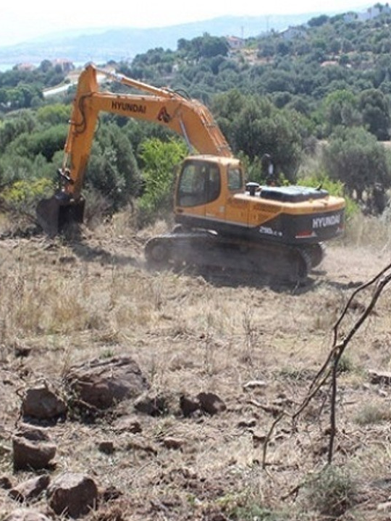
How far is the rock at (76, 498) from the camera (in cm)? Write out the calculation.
Opposite edges: (47, 493), (98, 493)
Real size ≈ 30.2 cm
Apparent size = 98 − 47 = 51 px
Focal length ≈ 1040 px
Depth = focal length × real size / apparent size = 1040 × 30.2 / 51 = 615.8 cm
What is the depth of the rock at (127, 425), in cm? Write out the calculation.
Opposite edges: (113, 424), (141, 424)
Real size ≈ 22.4 cm
Apparent size = 141 − 113 = 28 px
Depth = focal length × real size / apparent size = 1040 × 22.4 / 28 = 832.0 cm
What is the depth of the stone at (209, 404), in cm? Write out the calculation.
Opposite edges: (197, 402), (224, 402)
Real size ≈ 22.4 cm
Apparent size = 224 − 197 = 27 px
Depth = focal length × real size / apparent size = 1040 × 22.4 / 27 = 862.8 cm
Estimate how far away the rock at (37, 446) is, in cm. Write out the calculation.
Opposite edges: (12, 448), (57, 448)
Real size ≈ 30.3 cm
Apparent size = 57 − 12 = 45 px
Depth = focal length × real size / apparent size = 1040 × 30.3 / 45 = 700.3 cm
